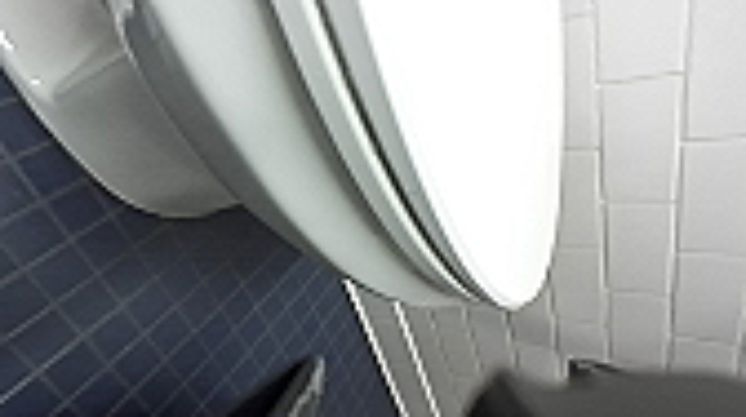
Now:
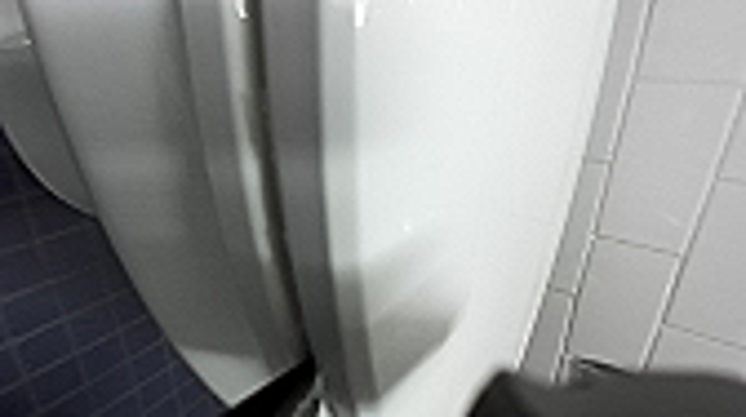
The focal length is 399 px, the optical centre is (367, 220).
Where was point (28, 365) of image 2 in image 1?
[164, 350]
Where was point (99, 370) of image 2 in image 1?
[217, 342]
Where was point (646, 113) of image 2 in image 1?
out of view
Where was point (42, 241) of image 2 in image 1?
[136, 250]
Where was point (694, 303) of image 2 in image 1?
[706, 111]
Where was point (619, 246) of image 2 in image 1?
[623, 85]
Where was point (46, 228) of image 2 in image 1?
[135, 238]
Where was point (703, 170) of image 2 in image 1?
out of view
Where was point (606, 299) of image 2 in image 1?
[625, 138]
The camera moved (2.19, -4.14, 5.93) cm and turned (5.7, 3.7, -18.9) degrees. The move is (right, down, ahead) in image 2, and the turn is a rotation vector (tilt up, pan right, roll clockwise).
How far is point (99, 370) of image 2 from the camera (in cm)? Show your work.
Match in image 1: (217, 342)
Lens distortion: small
Corrected for the turn = (217, 342) rotated by (-5.7, -3.7, 18.9) degrees = (142, 327)
Parallax in x = 142 - 99 = 43 px
Pixels from centre = 142 - 367 = -225 px
Depth = (focal length * move right - pixels from centre * move ahead) / parallax = (399 * 2.19 - (-225) * 5.93) / 43 = (873.81 - (-1334.25)) / 43 = 2208.06 / 43 = 51.4 cm
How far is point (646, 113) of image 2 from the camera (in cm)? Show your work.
Match in image 1: out of view, so can't triangulate
Estimated depth ≈ 39.7 cm
